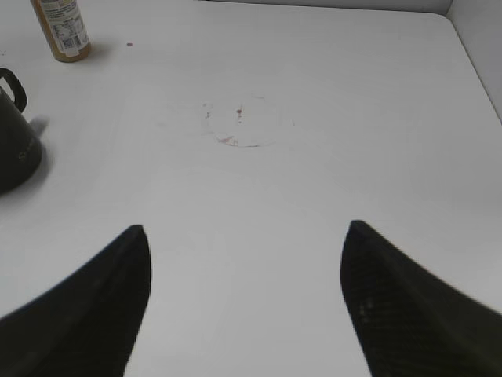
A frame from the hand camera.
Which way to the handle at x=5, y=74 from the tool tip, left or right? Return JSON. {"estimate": "left"}
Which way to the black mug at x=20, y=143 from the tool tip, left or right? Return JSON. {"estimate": "left"}
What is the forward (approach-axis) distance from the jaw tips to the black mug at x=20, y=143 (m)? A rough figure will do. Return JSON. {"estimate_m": 0.26}
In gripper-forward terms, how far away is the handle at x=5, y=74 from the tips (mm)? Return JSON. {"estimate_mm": 335}
